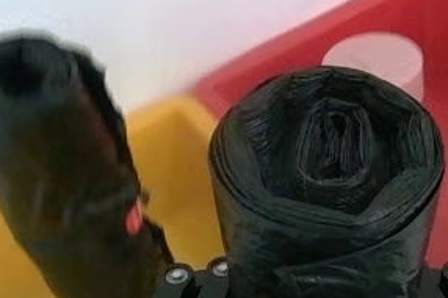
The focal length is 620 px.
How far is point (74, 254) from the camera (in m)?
0.21
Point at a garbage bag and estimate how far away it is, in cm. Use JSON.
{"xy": [36, 116], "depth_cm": 17.7}
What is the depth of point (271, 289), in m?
0.12
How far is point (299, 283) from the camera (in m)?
0.11
